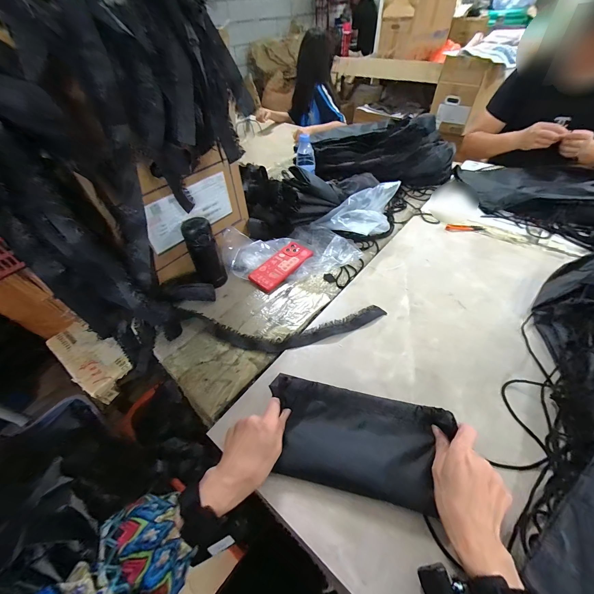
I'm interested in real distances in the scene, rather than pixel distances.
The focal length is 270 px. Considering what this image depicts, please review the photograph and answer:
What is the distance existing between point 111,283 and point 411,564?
569 mm

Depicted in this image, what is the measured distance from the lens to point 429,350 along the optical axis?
0.48 meters

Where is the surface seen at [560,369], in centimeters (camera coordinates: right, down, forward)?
(43.1, 11.9, 43.8)

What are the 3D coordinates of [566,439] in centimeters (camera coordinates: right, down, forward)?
(36.6, 19.4, 36.4)

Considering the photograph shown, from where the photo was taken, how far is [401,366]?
1.521ft

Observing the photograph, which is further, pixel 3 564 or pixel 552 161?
pixel 552 161

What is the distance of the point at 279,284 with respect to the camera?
0.63m

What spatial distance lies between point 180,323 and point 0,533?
1.719 ft

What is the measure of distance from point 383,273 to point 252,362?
13.97 inches

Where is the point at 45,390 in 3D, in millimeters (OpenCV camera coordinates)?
(-1111, 414, 1184)

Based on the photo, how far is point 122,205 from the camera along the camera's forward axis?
0.45m

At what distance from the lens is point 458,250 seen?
645 mm

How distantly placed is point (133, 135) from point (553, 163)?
3.981 feet

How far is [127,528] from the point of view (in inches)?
10.91

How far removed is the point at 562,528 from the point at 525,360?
9.36 inches

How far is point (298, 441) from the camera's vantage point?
37.1cm

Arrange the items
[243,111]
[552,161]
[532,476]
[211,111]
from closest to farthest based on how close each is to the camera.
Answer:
1. [532,476]
2. [211,111]
3. [243,111]
4. [552,161]

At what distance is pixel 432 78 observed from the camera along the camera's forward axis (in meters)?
2.01

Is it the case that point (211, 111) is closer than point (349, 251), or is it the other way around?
point (211, 111)

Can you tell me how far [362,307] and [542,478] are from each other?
1.142 feet

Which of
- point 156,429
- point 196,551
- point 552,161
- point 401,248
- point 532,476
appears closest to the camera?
point 196,551

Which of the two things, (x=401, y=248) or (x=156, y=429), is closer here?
(x=401, y=248)

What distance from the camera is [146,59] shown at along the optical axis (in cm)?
36.3
